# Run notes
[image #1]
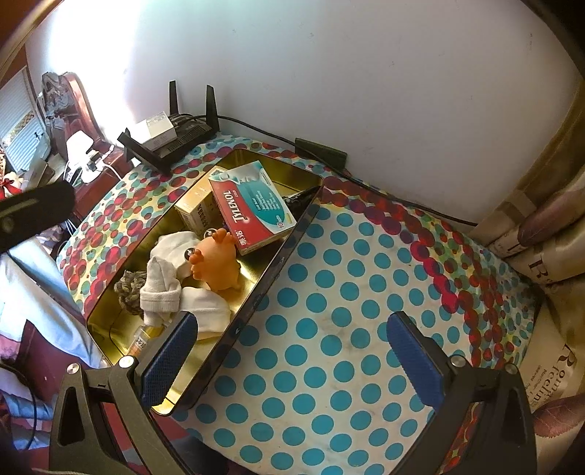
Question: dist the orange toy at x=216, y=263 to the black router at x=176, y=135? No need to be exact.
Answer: roughly 32 centimeters

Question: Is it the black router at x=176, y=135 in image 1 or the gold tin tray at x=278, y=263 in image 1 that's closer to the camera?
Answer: It looks like the gold tin tray is nearer.

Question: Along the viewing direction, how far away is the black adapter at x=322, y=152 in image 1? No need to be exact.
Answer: Approximately 37 centimeters.

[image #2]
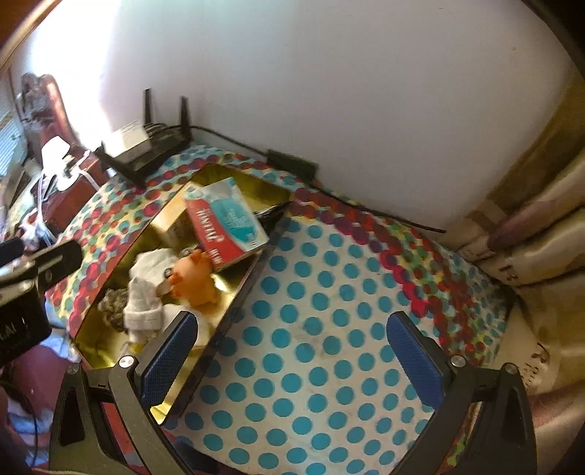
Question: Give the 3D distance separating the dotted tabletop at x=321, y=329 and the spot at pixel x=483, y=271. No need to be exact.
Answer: That's roughly 37 centimeters.

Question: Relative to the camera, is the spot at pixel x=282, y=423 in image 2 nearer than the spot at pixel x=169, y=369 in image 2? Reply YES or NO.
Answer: NO.

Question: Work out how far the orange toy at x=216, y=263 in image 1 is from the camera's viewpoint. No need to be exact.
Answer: 20 centimeters from the camera.

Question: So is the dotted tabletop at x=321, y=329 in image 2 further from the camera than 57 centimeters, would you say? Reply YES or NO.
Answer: NO.

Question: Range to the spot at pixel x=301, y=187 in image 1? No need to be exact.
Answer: Maybe 32 centimeters.

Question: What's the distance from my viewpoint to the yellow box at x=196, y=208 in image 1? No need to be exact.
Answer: Close to 25 centimeters.

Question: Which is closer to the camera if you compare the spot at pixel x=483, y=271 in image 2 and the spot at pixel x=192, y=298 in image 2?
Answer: That would be the spot at pixel x=192, y=298 in image 2.

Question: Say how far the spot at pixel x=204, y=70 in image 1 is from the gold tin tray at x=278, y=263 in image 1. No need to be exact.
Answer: I'd say 42 centimeters.

